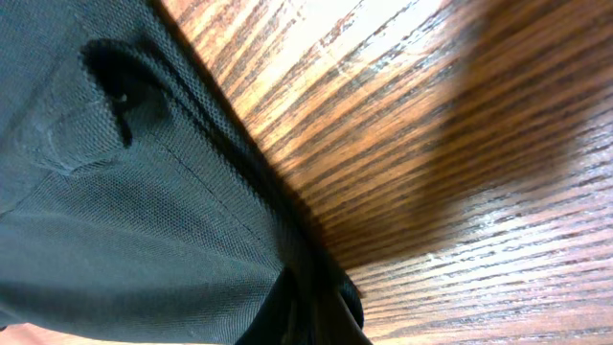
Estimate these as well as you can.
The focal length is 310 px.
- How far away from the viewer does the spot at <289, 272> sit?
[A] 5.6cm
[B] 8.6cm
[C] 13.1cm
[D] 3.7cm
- [B] 8.6cm
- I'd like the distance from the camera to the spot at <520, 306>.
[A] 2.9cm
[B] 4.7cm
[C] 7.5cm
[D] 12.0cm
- [C] 7.5cm
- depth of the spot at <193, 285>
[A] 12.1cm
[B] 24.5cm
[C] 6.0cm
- [A] 12.1cm
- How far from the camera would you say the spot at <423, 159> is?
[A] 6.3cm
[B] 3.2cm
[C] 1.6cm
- [A] 6.3cm
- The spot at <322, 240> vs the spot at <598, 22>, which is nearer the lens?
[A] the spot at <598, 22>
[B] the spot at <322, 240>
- [A] the spot at <598, 22>
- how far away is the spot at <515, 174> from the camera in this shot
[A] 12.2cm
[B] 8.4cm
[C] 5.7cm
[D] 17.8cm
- [C] 5.7cm
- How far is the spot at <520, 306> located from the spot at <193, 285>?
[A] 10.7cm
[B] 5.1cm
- [A] 10.7cm
